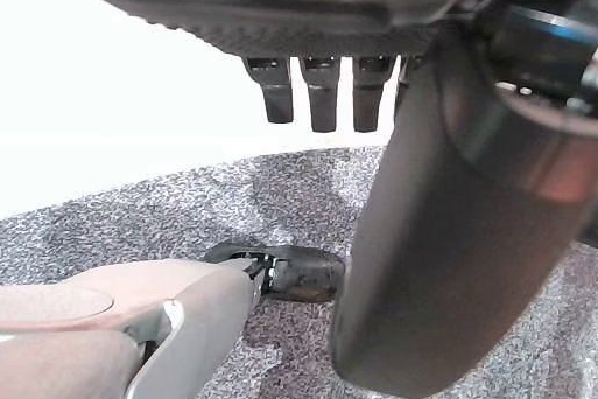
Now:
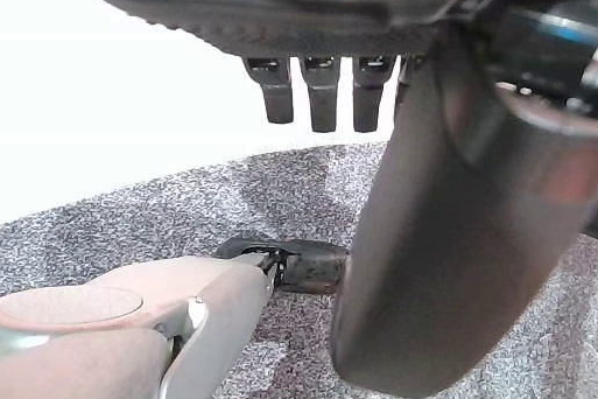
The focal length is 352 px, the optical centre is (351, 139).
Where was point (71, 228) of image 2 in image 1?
[57, 229]
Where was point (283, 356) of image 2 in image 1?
[271, 367]
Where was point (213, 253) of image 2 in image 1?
[201, 258]
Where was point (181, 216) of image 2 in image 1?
[169, 219]
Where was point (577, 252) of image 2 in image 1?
[579, 263]
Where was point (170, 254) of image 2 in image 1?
[156, 258]
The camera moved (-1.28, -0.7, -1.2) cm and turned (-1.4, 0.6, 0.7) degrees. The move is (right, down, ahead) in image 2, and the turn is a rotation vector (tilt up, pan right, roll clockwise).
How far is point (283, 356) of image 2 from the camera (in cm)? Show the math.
Match in image 1: (271, 367)
Lens distortion: small
With the camera's turn undone = (271, 367) rotated by (1.4, -0.6, -0.7) degrees = (271, 356)
Disparity in x = 271 − 283 = -12 px
Pixels from centre = 271 − 351 = -80 px
Depth = (focal length × move right − pixels from centre × move ahead) / disparity = (352 × (-1.28) − (-80) × (-1.2)) / (-12) = (-450.56 − 96) / (-12) = -546.56 / (-12) = 45.5 cm
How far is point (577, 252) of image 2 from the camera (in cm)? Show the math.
Match in image 1: (579, 263)
Lens distortion: small
With the camera's turn undone = (579, 263) rotated by (1.4, -0.6, -0.7) degrees = (573, 250)
Disparity in x = 573 − 577 = -4 px, too small to triangulate
Estimated depth ≈ 55.9 cm
